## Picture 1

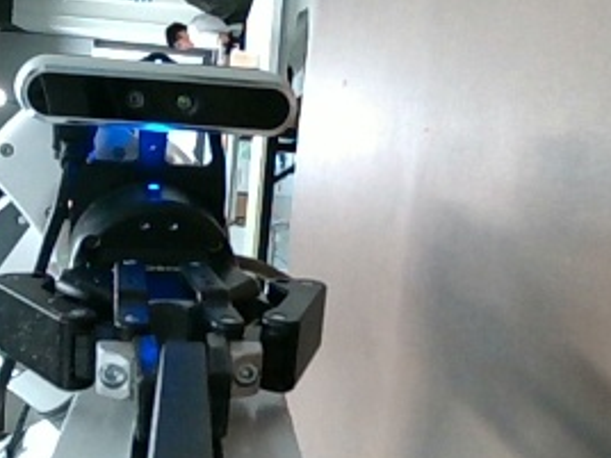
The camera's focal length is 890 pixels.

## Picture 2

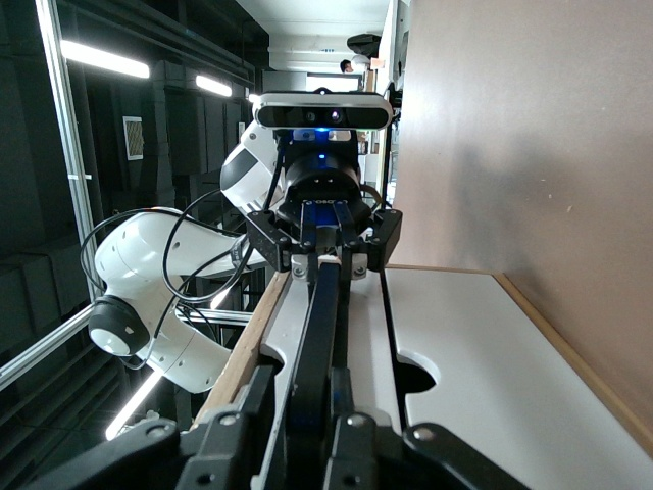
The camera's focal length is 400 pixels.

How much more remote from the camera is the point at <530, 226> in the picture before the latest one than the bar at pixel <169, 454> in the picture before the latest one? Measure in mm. It's 248 mm farther away.
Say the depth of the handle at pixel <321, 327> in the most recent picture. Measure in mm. That's 179 mm.
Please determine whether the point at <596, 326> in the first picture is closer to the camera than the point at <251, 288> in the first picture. no
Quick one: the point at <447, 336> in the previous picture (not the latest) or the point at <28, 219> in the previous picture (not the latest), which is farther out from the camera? I think the point at <447, 336> in the previous picture (not the latest).
